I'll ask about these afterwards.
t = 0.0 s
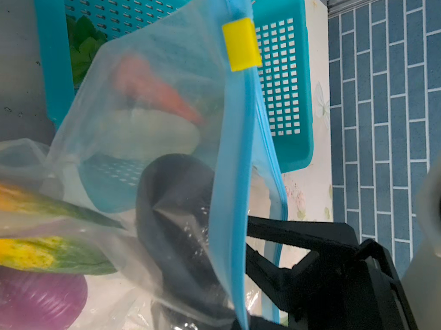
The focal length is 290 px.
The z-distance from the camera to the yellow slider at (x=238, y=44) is 90 mm.
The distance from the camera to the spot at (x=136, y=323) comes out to 335 mm.
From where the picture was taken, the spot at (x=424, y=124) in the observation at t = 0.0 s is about 647 mm away.
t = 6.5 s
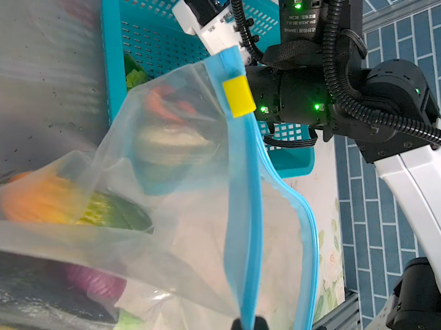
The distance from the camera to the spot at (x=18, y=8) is 321 mm.
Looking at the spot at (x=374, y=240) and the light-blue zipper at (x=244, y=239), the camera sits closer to the light-blue zipper at (x=244, y=239).
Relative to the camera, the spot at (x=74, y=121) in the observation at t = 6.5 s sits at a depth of 346 mm.
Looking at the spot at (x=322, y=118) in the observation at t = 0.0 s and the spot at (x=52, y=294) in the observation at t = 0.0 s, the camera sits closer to the spot at (x=52, y=294) in the observation at t = 0.0 s.
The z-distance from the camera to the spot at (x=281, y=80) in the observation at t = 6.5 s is 275 mm.
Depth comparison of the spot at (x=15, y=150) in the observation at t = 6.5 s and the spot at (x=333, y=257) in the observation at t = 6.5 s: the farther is the spot at (x=333, y=257) in the observation at t = 6.5 s.
